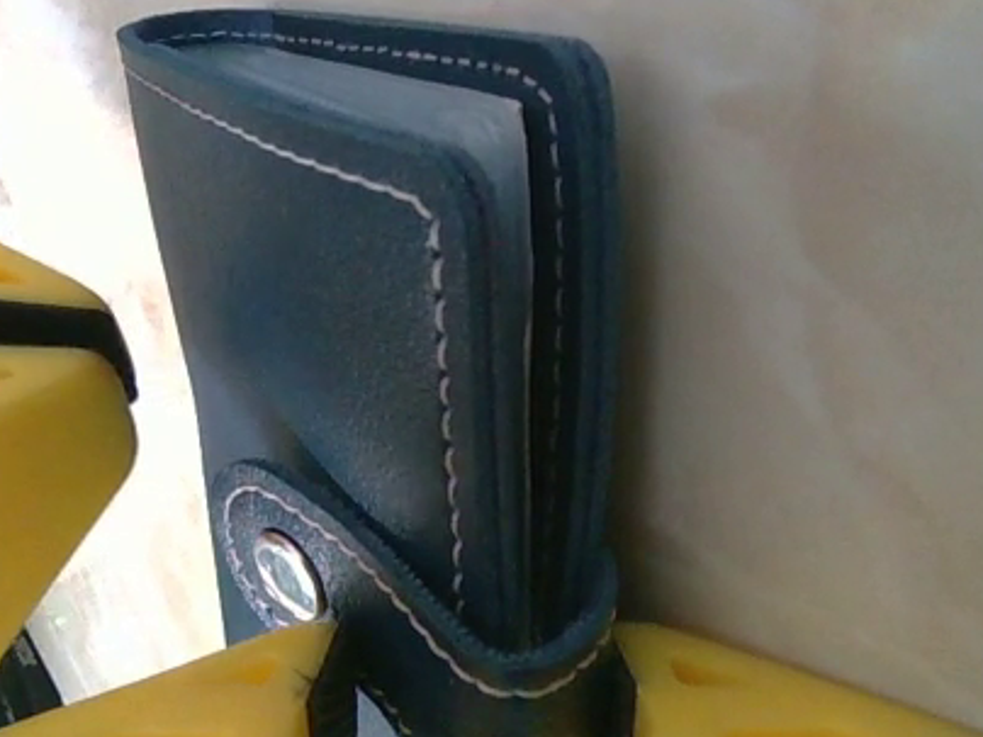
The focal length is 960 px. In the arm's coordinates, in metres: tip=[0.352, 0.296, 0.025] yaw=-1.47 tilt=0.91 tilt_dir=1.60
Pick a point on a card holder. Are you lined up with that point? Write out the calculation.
Card holder: at (327, 302)
Going straight down, the gripper lands at: (476, 671)
Offset right in the image ≈ -0.011 m
Offset up in the image ≈ 0.036 m
Image right, in the arm's axes = (cos(yaw), sin(yaw)) = (cos(-1.47), sin(-1.47)) = (0.101, -0.995)
Image up, in the arm's axes = (-sin(yaw), cos(yaw)) = (0.995, 0.101)
Move = offset right × image right + offset up × image up = -0.011 × (0.101, -0.995) + 0.036 × (0.995, 0.101) = (0.035, 0.015) m
New position = tip + move = (0.352, 0.296) + (0.035, 0.015) = (0.387, 0.311) m
Length of the move = √(0.035² + 0.015²) = 0.038 m
Lined up (within 0.02 m)? 0.038 ≥ 0.02, so no
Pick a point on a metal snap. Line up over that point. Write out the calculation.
Metal snap: at (281, 567)
Going straight down, the gripper lands at: (476, 671)
Offset right in the image ≈ -0.024 m
Offset up in the image ≈ 0.001 m
Image right, in the arm's axes = (cos(yaw), sin(yaw)) = (cos(-1.47), sin(-1.47)) = (0.101, -0.995)
Image up, in the arm's axes = (-sin(yaw), cos(yaw)) = (0.995, 0.101)
Move = offset right × image right + offset up × image up = -0.024 × (0.101, -0.995) + 0.001 × (0.995, 0.101) = (-0.001, 0.024) m
New position = tip + move = (0.352, 0.296) + (-0.001, 0.024) = (0.351, 0.320) m
Length of the move = √((-0.001)² + 0.024²) = 0.024 m
Already lined up (within 0.02 m)? 0.024 ≥ 0.02, so no
